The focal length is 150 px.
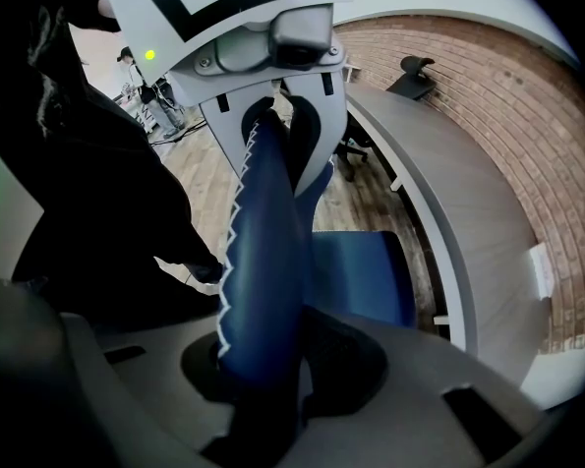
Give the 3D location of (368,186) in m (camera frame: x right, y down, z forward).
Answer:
(0.656, -0.409, 1.178)

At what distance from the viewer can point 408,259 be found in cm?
90.3

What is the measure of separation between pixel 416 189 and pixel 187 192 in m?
1.50

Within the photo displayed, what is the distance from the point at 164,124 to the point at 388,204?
304.8cm

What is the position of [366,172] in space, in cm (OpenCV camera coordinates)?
(69.3, -57.1, 125.6)

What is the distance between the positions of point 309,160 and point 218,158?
1604mm

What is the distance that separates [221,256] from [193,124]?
240.6 centimetres

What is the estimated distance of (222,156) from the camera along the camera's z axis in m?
1.34

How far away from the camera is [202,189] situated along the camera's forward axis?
113.5cm

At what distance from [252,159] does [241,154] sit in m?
0.02

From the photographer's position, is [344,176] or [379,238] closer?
[379,238]

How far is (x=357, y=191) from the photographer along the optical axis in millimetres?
1150

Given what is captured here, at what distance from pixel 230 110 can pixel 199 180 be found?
4.754 feet

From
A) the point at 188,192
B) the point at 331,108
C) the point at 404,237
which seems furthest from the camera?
the point at 188,192

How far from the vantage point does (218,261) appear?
876mm

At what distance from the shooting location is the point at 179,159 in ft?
4.41

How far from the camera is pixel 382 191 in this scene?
116.0cm

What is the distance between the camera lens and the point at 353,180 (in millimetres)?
1204

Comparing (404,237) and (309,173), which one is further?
(404,237)

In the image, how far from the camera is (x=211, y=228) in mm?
974

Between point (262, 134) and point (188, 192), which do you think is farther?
point (188, 192)

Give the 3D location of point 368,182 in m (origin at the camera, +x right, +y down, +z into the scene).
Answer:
(0.672, -0.454, 1.200)

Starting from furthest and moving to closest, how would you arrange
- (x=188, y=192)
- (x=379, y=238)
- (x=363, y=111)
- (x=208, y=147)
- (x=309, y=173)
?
(x=208, y=147), (x=188, y=192), (x=379, y=238), (x=363, y=111), (x=309, y=173)
